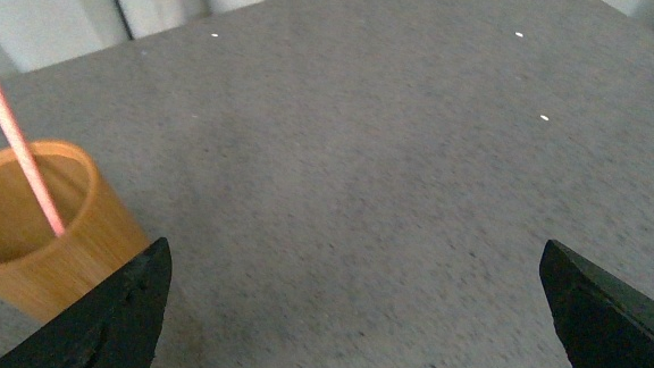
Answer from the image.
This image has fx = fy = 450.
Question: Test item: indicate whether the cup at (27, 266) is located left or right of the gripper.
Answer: Left.

